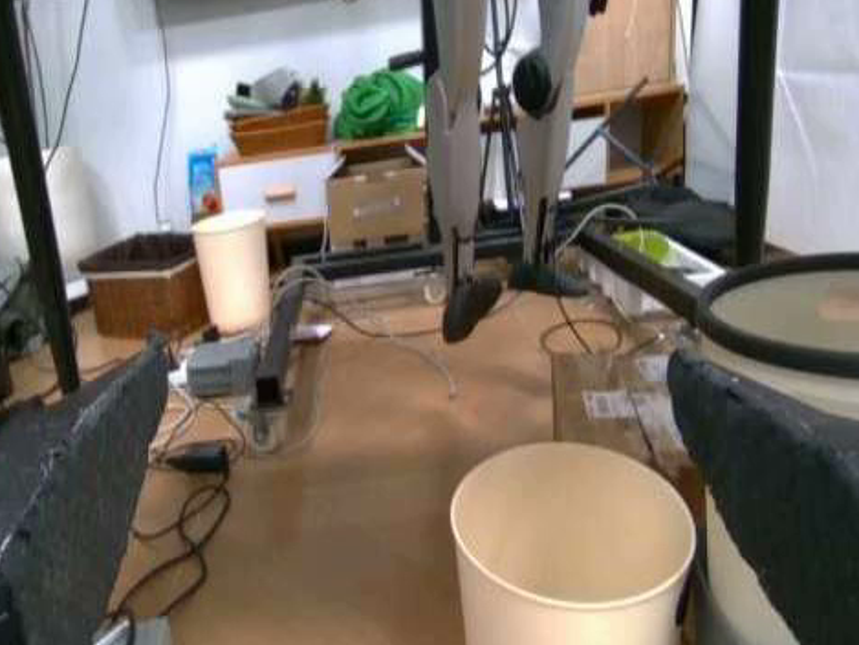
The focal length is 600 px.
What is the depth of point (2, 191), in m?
2.242
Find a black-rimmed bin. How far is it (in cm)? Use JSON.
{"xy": [836, 327], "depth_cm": 50.5}
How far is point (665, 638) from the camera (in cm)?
53.6
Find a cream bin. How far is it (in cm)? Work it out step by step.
Location: (574, 616)
Edges: (460, 597), (680, 597)
Size in the image = 680 - 460 = 220 px
True size ~ 19.6 cm
Distance = focal length * true size / size in the image = 600 * 19.6 / 220 = 53.5 cm
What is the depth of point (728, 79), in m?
1.996
